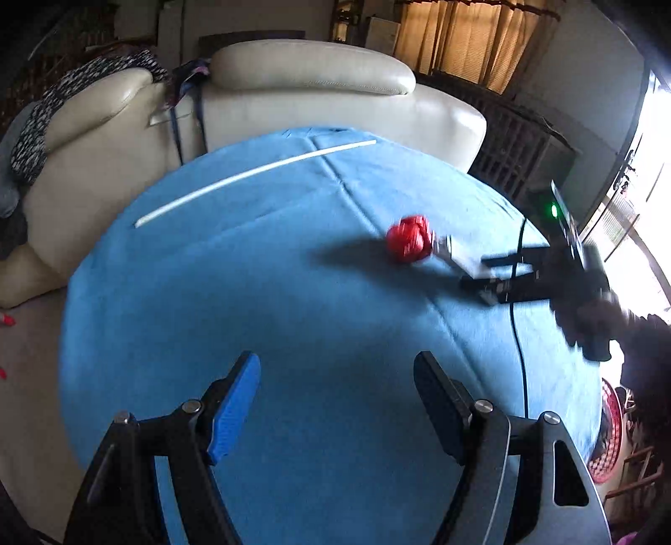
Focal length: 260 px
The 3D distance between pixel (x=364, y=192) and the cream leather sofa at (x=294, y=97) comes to 13.6 inches.
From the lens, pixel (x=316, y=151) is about 19.2 inches away.
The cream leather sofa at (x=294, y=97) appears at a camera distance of 19.2 inches.
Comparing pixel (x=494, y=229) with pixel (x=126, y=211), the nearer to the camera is pixel (x=126, y=211).
